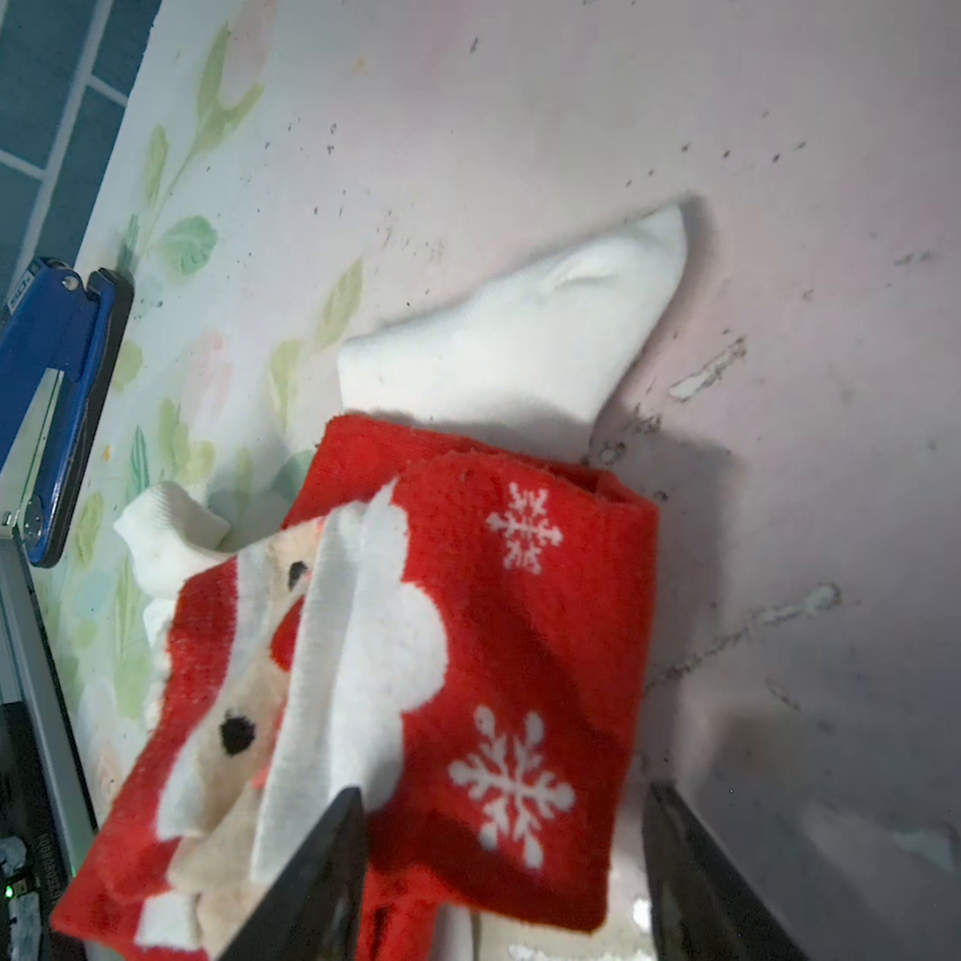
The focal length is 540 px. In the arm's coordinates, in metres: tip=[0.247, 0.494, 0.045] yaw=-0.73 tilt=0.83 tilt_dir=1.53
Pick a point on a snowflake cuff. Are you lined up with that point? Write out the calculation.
Snowflake cuff: at (513, 632)
Going straight down, the gripper lands at: (491, 805)
Offset right in the picture ≈ 0.008 m
Offset up in the picture ≈ 0.029 m
Picture right, in the arm's axes = (cos(yaw), sin(yaw)) = (cos(-0.73), sin(-0.73)) = (0.745, -0.667)
Picture up, in the arm's axes = (-sin(yaw), cos(yaw)) = (0.667, 0.745)
Move = offset right * picture right + offset up * picture up = 0.008 * (0.745, -0.667) + 0.029 * (0.667, 0.745) = (0.025, 0.016) m
Goal = tip + move = (0.247, 0.494) + (0.025, 0.016) = (0.272, 0.510) m
Length of the move = sqrt(0.025^2 + 0.016^2) = 0.030 m
Lined up (within 0.02 m)? 0.030 >= 0.02, so no
